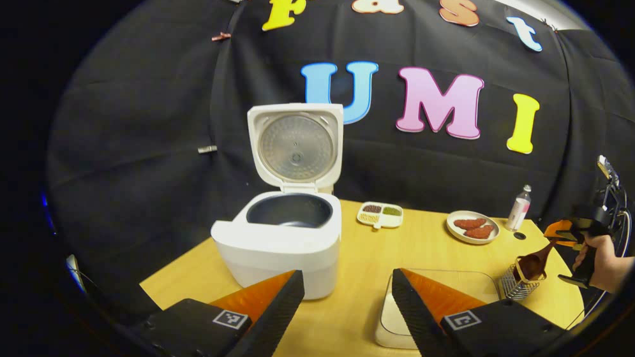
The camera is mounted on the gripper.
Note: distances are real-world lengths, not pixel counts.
Measure how far the spot at pixel column 309, row 111 and the spot at pixel column 396, row 127 are from each other.
=> 42.7 centimetres.
how far away is the spot at pixel column 233, row 231 from the camera in this shot
=> 31.8 centimetres.
Could you check if the spot at pixel column 481, row 261 is closer to the camera than 21 centimetres? Answer yes or no.
=> No.
